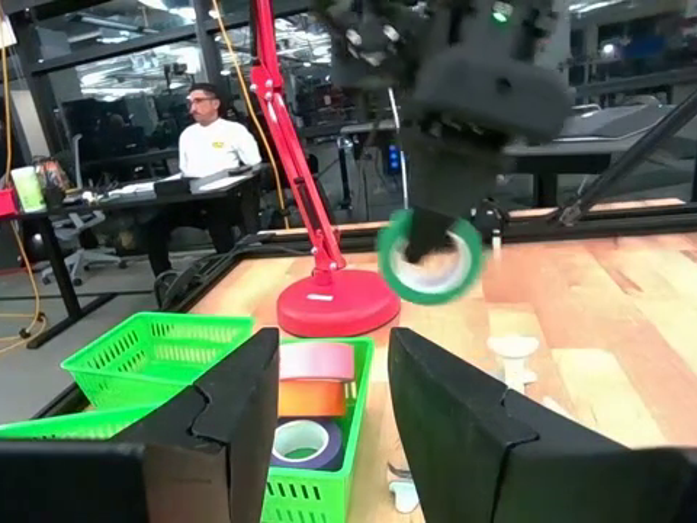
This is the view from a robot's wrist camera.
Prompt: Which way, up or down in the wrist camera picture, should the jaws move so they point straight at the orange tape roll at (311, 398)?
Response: down

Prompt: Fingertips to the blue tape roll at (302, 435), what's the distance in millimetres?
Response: 249

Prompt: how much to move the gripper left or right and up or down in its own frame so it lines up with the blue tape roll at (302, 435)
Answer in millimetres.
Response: left: 1 and down: 174

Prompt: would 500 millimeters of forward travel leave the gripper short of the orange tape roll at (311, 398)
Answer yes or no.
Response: no

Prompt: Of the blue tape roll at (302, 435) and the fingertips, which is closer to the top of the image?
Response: the fingertips

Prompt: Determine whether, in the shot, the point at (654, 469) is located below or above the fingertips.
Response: below

